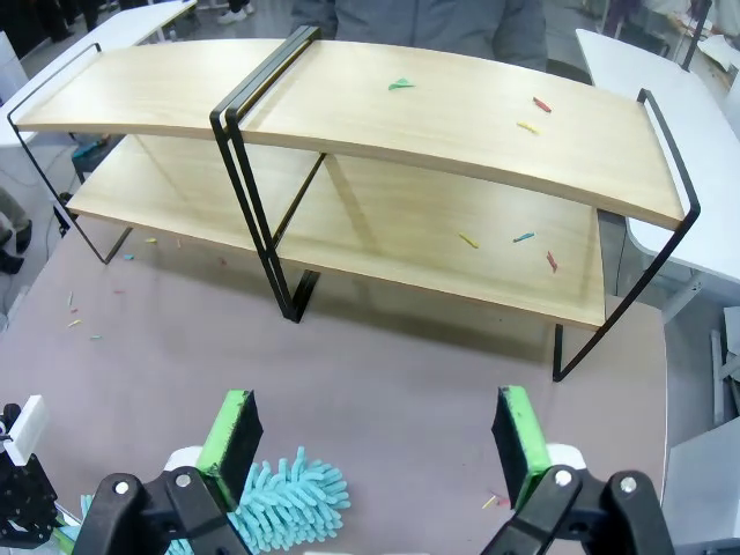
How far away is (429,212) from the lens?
0.517 meters

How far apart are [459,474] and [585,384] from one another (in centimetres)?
23.1

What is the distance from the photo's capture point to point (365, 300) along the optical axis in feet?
2.088

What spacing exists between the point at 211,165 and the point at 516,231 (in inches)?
17.64

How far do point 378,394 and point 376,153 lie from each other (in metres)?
0.345

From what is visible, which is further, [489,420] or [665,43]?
[665,43]

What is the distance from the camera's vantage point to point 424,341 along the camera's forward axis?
59.6 centimetres

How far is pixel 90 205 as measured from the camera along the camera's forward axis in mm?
554

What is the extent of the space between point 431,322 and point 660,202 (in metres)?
0.381

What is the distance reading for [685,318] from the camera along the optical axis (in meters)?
1.326

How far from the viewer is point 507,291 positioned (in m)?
0.449

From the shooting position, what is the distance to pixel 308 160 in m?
0.582

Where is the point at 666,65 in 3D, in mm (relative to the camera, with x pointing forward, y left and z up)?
(1195, -1186, 883)

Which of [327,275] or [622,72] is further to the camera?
[622,72]

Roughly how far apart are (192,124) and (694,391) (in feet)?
5.472

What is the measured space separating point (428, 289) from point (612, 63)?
4.272ft

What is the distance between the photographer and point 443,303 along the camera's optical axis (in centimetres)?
62.9

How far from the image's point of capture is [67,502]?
452 millimetres

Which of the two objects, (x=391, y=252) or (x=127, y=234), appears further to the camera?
(x=127, y=234)

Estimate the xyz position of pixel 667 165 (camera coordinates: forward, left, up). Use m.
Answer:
(0.314, -0.282, 0.114)

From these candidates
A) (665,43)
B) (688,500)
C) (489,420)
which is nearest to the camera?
(489,420)

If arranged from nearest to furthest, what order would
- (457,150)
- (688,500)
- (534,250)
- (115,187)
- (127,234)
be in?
1. (457,150)
2. (534,250)
3. (115,187)
4. (127,234)
5. (688,500)

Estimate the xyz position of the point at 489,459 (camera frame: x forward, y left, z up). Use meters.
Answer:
(0.501, -0.157, -0.228)
